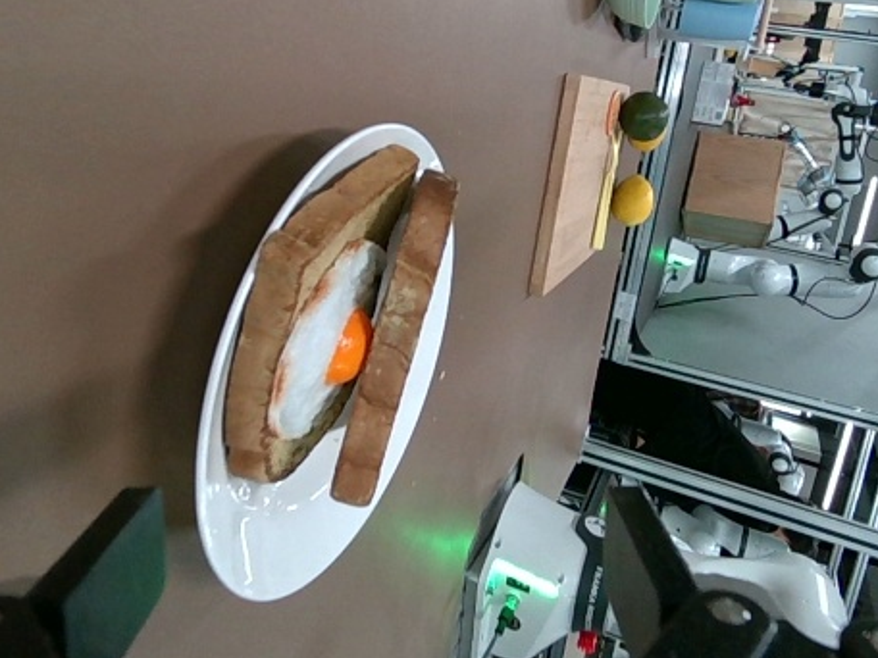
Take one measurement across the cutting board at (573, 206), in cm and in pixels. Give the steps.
Actual size ≈ 23.8 cm
Edges: (559, 283), (597, 79)
Apparent size = √((597 − 559)² + (283 − 79)²) = 208 px
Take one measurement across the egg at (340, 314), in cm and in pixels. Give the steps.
Actual size ≈ 8.6 cm
Edges: (290, 436), (370, 243)
Apparent size = √((370 − 290)² + (436 − 243)²) = 209 px
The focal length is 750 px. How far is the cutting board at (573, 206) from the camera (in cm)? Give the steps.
Distance from the camera = focal length × actual size ÷ apparent size = 750 × 23.8 ÷ 208 = 85.8 cm
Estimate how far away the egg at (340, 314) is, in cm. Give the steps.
Distance from the camera = focal length × actual size ÷ apparent size = 750 × 8.6 ÷ 209 = 30.9 cm
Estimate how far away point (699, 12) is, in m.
1.109
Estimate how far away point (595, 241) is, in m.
1.037
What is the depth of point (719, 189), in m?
2.932
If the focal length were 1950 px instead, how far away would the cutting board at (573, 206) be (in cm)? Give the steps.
Distance from the camera = focal length × actual size ÷ apparent size = 1950 × 23.8 ÷ 208 = 223.1 cm
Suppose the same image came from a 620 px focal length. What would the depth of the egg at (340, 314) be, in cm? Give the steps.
Distance from the camera = focal length × actual size ÷ apparent size = 620 × 8.6 ÷ 209 = 25.5 cm
